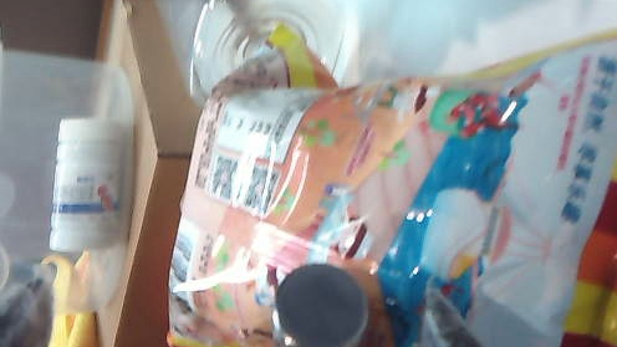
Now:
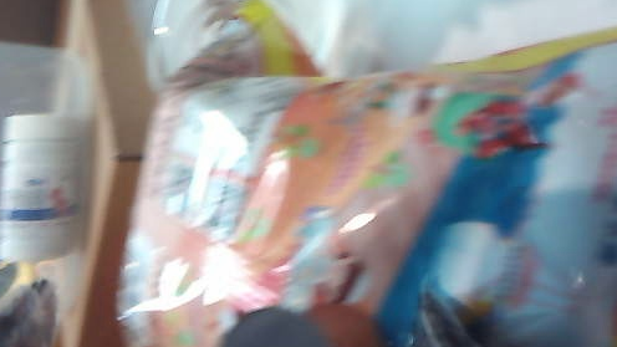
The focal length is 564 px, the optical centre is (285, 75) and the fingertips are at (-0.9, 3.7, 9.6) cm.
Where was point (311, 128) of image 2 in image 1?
[330, 123]
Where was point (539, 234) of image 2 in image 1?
[513, 197]
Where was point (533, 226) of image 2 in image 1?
[508, 192]
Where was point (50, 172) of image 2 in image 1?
[97, 171]
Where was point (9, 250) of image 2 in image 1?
[62, 240]
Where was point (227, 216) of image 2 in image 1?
[259, 197]
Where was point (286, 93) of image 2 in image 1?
[310, 97]
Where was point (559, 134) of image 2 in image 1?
[527, 118]
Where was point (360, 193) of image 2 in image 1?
[370, 173]
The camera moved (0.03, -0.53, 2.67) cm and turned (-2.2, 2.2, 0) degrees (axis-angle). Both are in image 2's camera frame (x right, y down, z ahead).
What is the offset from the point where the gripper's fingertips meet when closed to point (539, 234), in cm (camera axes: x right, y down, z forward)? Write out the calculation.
Same point in image 1: (513, 197)
Lens distortion: small
Without the rotation = (513, 197) rotated by (2.2, -2.2, 0) degrees = (487, 173)
Parallax in y = 173 − 234 = -61 px
Pixels from centre = 173 − 75 = 98 px
Depth = (focal length × move down − pixels from centre × move ahead) / parallax = (564 × (-0.53) − 98 × 2.67) / (-61) = (-298.92 − 261.66) / (-61) = -560.58 / (-61) = 9.2 cm
Right of the camera = (x − centre x) × depth / focal length = (539 − 285) × 9.2 / 564 = 4.1 cm
Down from the camera = (y − centre y) × depth / focal length = (234 − 75) × 9.2 / 564 = 2.6 cm
Offset = (right, down, depth) − fingertips = (4.1, 2.6, 9.2) − (-0.9, 3.7, 9.6) = (5.0, -1.1, -0.4) cm
If I closed now, would that point be between the fingertips? maybe
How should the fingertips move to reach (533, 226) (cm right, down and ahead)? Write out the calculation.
Same point in image 1: (508, 192)
Lens distortion: small
Without the rotation = (508, 192) rotated by (2.2, -2.2, 0) degrees = (482, 168)
Parallax in y = 168 − 226 = -58 px
Pixels from centre = 168 − 75 = 93 px
Depth = (focal length × move down − pixels from centre × move ahead) / parallax = (564 × (-0.53) − 93 × 2.67) / (-58) = (-298.92 − 248.31) / (-58) = -547.23 / (-58) = 9.4 cm
Right of the camera = (x − centre x) × depth / focal length = (533 − 285) × 9.4 / 564 = 4.1 cm
Down from the camera = (y − centre y) × depth / focal length = (226 − 75) × 9.4 / 564 = 2.5 cm
Offset = (right, down, depth) − fingertips = (4.1, 2.5, 9.4) − (-0.9, 3.7, 9.6) = (5.0, -1.2, -0.2) cm
If I closed now, would that point be between the fingertips? maybe
